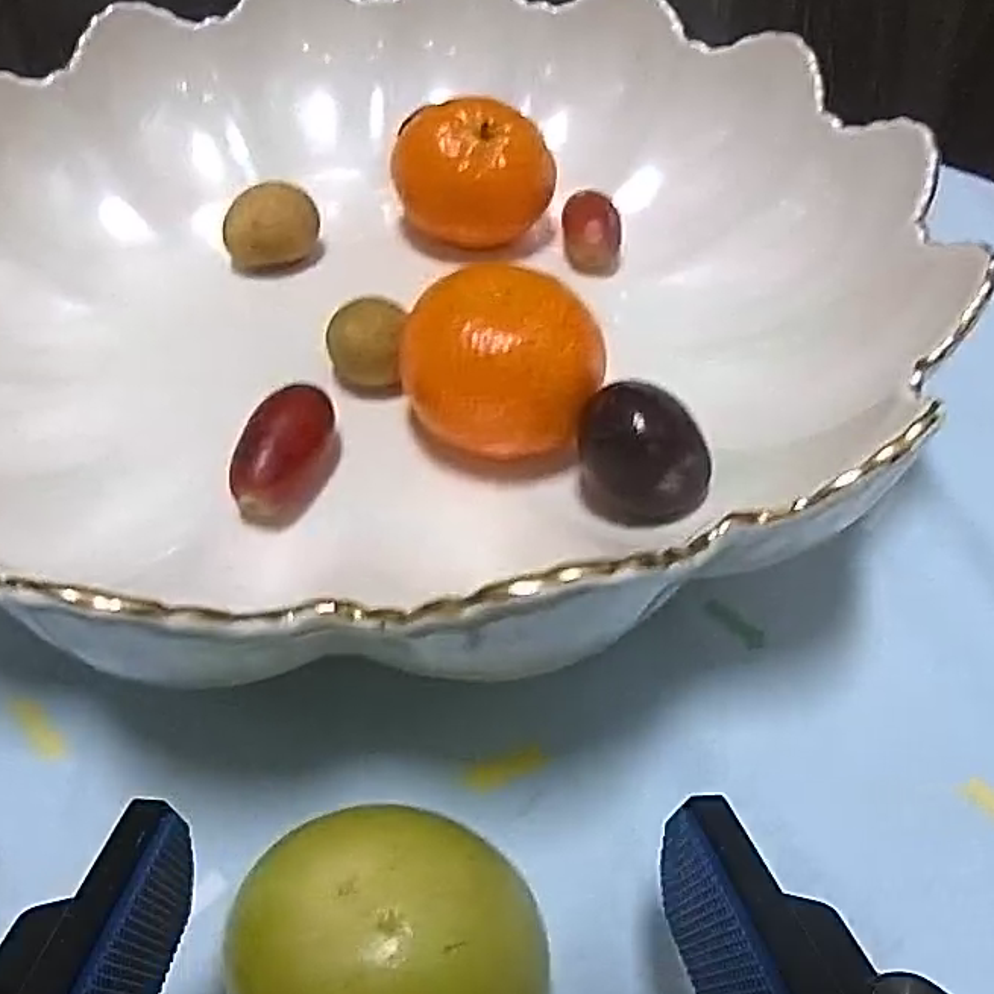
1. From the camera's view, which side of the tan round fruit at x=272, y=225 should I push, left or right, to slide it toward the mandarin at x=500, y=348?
left
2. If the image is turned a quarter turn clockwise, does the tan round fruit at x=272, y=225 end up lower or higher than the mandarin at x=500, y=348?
higher
